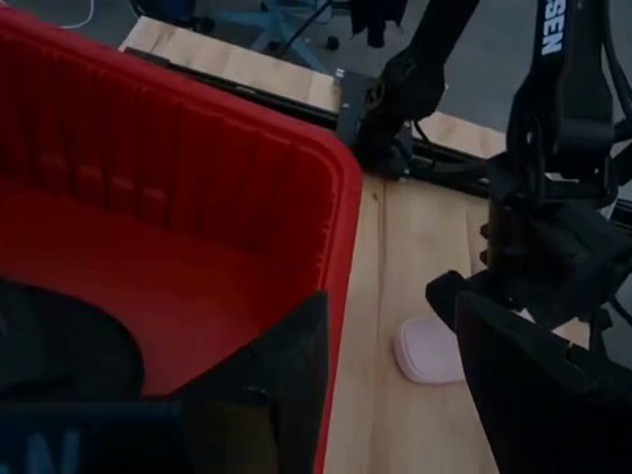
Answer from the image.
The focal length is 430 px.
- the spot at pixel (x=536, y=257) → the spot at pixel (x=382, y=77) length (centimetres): 33.1
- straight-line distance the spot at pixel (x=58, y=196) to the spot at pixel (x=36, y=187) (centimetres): 2.3
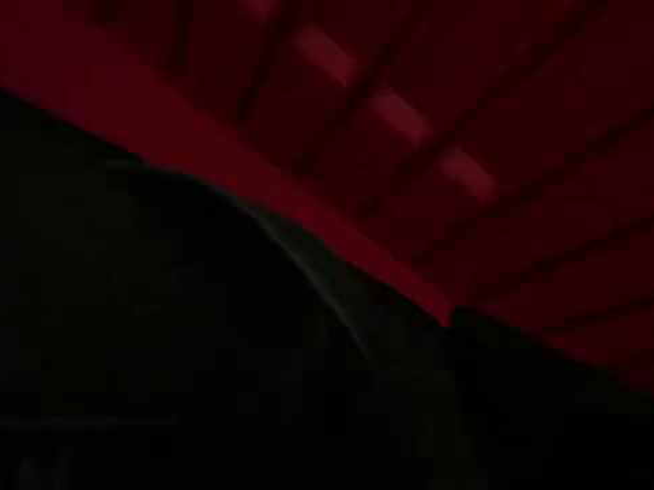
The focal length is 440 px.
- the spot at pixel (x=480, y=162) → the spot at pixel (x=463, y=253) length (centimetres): 4.4
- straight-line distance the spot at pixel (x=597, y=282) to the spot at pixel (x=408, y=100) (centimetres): 9.4
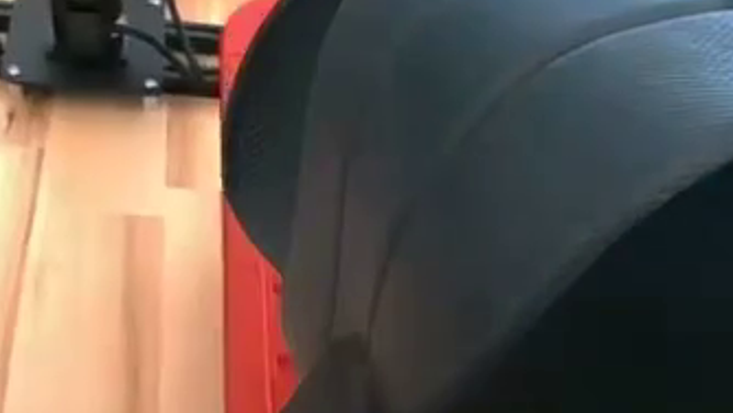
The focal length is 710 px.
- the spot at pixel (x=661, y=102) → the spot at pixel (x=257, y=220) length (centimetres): 10.4
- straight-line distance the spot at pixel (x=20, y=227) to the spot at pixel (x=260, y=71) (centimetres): 39.8
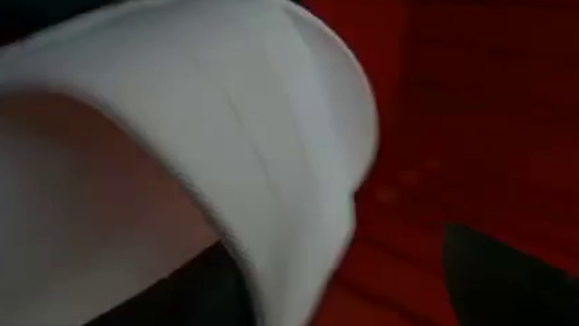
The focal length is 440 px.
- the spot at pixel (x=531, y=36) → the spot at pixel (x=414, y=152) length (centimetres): 10.4
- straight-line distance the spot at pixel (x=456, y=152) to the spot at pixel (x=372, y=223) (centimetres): 11.5
